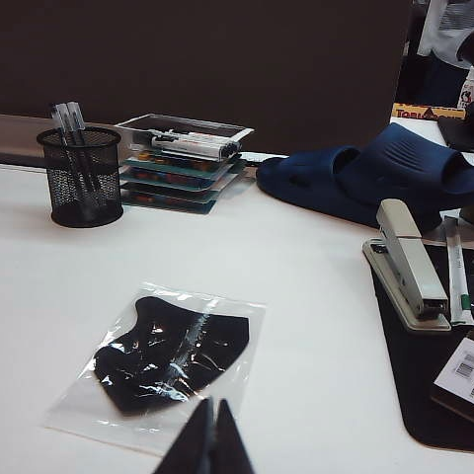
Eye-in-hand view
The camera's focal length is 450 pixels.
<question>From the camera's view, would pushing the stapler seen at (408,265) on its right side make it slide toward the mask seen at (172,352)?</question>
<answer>yes</answer>
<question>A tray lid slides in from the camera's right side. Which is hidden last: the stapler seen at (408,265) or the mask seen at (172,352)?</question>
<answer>the mask</answer>
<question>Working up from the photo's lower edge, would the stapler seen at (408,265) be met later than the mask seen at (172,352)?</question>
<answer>yes</answer>
